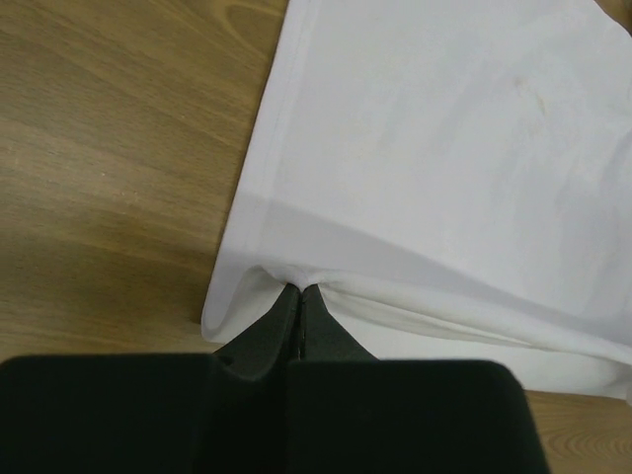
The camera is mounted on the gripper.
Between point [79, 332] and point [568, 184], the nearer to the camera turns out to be point [79, 332].
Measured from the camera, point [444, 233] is 28 centimetres away.
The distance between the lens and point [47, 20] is 16 centimetres.
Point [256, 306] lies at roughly 21 centimetres from the camera.
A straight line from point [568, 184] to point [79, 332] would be 40 centimetres long.
